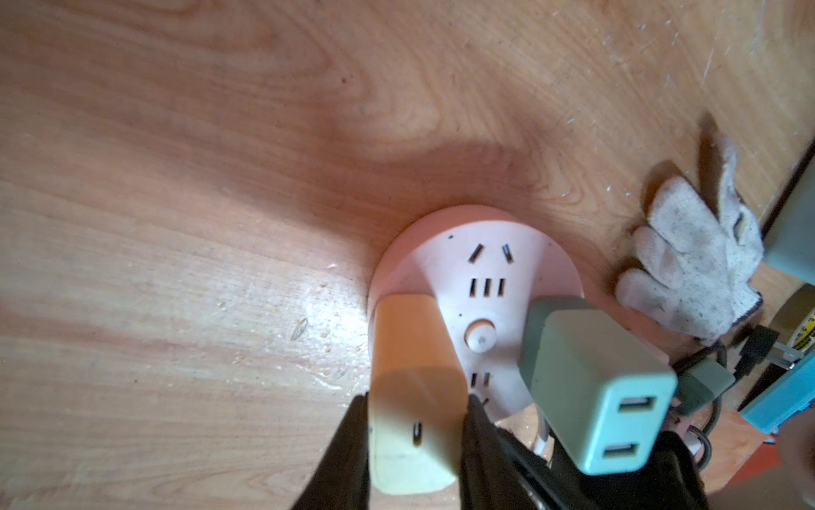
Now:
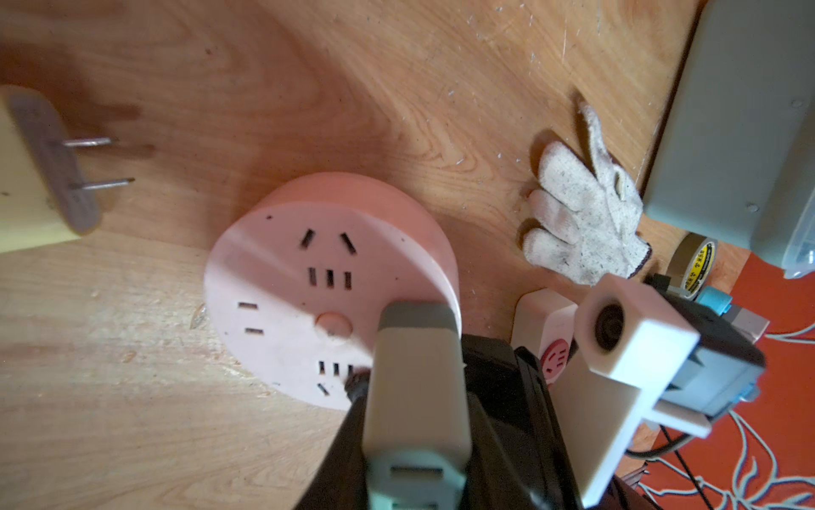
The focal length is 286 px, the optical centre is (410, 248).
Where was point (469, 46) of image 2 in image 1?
[600, 69]
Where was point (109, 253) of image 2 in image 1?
[235, 268]
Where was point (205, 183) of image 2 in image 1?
[322, 208]
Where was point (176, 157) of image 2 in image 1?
[301, 182]
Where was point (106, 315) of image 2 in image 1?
[226, 321]
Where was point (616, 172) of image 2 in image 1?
[741, 214]
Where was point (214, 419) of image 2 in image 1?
[298, 421]
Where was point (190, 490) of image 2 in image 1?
[271, 478]
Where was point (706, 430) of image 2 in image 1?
moved
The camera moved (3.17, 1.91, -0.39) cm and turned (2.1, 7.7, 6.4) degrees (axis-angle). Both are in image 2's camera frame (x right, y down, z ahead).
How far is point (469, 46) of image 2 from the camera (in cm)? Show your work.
Match in image 1: (600, 69)
Lens distortion: small, but non-square pixels can throw off triangulation
Estimated depth ≈ 15.9 cm
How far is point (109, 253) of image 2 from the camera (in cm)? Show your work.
Match in image 1: (235, 268)
Lens distortion: small
Without the rotation = (235, 268) rotated by (-2.1, -7.7, -6.4) degrees = (181, 305)
Parallax in x = 181 - 109 = 72 px
Pixels from centre = 181 - 410 = -229 px
Depth = (focal length · move right - pixels from centre · move ahead) / parallax = (286 · 3.17 - (-229) · (-0.39)) / 72 = (906.62 - 89.31) / 72 = 817.31 / 72 = 11.4 cm
